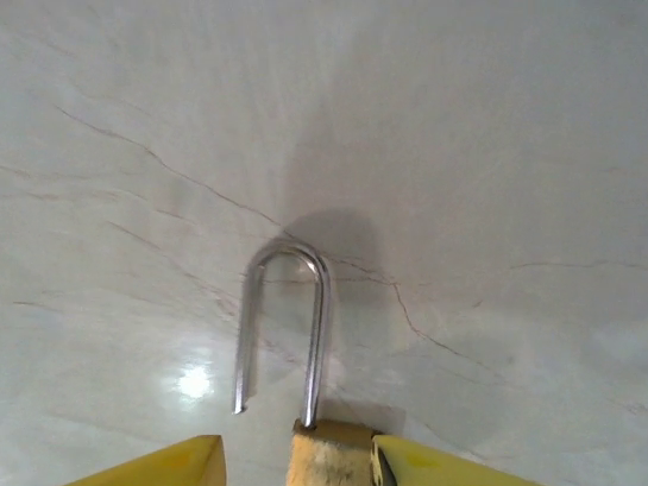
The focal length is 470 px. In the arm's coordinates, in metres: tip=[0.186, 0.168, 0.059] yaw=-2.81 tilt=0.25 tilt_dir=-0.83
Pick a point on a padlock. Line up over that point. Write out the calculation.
Padlock: at (331, 473)
Where the gripper would land: (312, 365)
Error right in the picture: about 0.005 m
Error up in the picture: about -0.028 m
Picture right, in the arm's axes = (cos(yaw), sin(yaw)) = (cos(-2.81), sin(-2.81)) = (-0.946, -0.326)
Picture up, in the arm's axes = (-sin(yaw), cos(yaw)) = (0.326, -0.946)
Move = error right * picture right + error up * picture up = 0.005 * (-0.946, -0.326) + (-0.028) * (0.326, -0.946) = (-0.014, 0.025) m
New position = tip + move = (0.186, 0.168) + (-0.014, 0.025) = (0.172, 0.193) m
Distance to move = sqrt((-0.014)^2 + 0.025^2) = 0.029 m
Lined up to begin with (within 0.02 m)? 0.029 >= 0.02, so no
